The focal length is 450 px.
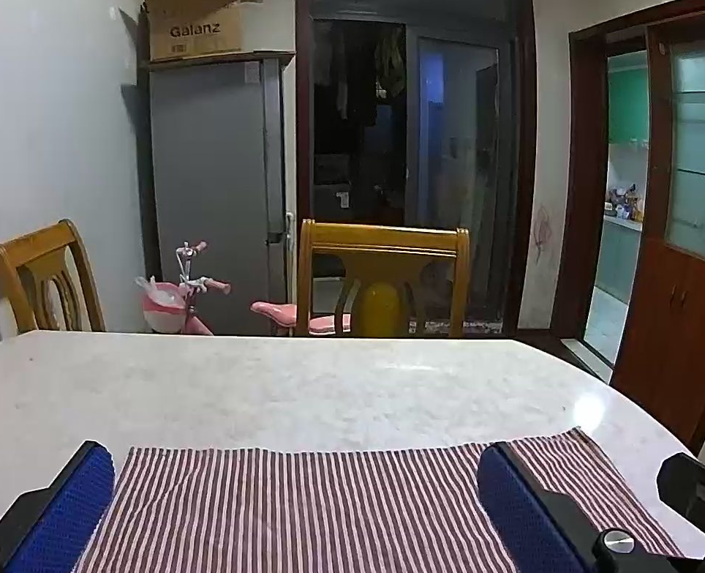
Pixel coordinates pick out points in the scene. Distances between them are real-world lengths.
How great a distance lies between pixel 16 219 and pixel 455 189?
2530 millimetres

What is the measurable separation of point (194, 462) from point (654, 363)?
2243mm

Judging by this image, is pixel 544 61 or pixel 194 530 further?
pixel 544 61

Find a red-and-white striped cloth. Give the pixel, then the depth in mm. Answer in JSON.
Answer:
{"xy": [318, 562], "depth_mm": 354}

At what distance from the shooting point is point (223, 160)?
71.17 inches

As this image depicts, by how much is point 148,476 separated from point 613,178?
10.802ft

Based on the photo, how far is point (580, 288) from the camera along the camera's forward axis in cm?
292.7

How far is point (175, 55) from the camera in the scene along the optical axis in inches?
65.48

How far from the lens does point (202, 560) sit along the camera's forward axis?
13.29 inches

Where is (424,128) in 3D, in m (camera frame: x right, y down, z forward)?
(0.475, -1.002, 2.729)

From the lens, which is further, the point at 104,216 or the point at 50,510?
the point at 104,216

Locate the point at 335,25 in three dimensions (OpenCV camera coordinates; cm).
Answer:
(-5.8, -162.2, 247.4)

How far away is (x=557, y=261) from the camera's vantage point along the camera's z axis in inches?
114.53

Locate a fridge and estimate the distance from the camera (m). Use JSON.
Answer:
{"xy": [216, 189], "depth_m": 1.838}

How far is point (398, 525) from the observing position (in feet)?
1.33

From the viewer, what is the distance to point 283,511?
41.4 cm

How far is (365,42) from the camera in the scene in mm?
2524

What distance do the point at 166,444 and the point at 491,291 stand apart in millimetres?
2851

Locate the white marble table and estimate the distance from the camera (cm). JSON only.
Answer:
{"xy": [223, 386], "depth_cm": 65.4}

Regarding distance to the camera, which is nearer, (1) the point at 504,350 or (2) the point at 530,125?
(1) the point at 504,350
